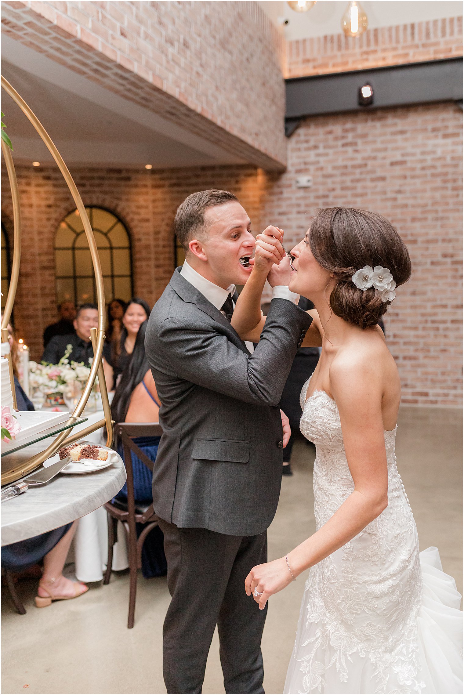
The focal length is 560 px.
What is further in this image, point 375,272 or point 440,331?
point 440,331

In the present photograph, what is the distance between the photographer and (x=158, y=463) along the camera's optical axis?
1.73m

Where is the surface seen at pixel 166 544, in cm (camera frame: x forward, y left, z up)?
(175, 20, -61)

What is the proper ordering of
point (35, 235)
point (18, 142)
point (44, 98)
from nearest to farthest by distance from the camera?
point (44, 98) < point (18, 142) < point (35, 235)

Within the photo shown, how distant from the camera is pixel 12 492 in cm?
111

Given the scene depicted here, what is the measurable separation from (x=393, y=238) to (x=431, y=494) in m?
3.44

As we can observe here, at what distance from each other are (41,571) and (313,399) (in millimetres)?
2298

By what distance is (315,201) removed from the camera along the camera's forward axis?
313 inches

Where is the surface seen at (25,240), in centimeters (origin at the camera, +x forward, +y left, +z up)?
(850, 311, 161)

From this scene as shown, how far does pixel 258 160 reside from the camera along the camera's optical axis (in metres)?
7.32

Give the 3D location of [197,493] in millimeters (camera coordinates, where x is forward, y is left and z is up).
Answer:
(1606, 98, -415)

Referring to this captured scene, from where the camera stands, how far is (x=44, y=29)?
3.40 m

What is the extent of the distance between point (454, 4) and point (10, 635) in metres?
8.26

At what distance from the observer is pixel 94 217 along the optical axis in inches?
348

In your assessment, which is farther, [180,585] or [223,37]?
[223,37]

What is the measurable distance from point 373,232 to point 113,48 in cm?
323

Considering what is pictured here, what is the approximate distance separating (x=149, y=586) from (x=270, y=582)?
2.06 m

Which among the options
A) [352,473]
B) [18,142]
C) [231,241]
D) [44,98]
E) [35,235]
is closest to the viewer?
[352,473]

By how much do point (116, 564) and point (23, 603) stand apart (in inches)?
19.7

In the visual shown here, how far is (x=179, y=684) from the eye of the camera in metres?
1.72

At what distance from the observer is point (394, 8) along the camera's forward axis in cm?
732

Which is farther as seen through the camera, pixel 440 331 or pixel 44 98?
pixel 440 331

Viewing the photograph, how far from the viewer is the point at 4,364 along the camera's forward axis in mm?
1183
